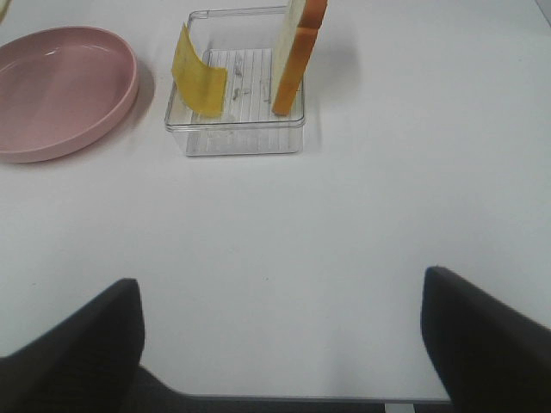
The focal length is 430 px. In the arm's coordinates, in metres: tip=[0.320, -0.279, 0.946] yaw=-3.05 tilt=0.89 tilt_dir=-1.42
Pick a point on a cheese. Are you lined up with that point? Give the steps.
Cheese: at (198, 82)
Spot straight below the gripper: (290, 387)
Offset right in the picture ≈ -0.096 m
Offset up in the picture ≈ 0.312 m
Picture right, in the arm's axes = (cos(yaw), sin(yaw)) = (cos(-3.05), sin(-3.05)) = (-0.996, -0.091)
Picture up, in the arm's axes = (-sin(yaw), cos(yaw)) = (0.091, -0.996)
Move = offset right × picture right + offset up × picture up = -0.096 × (-0.996, -0.091) + 0.312 × (0.091, -0.996) = (0.124, -0.302) m
Target = tip + move = (0.320, -0.279) + (0.124, -0.302) = (0.444, -0.581) m
Distance to move = √(0.124² + (-0.302)²) = 0.326 m
Lined up (within 0.02 m)? 0.326 ≥ 0.02, so no
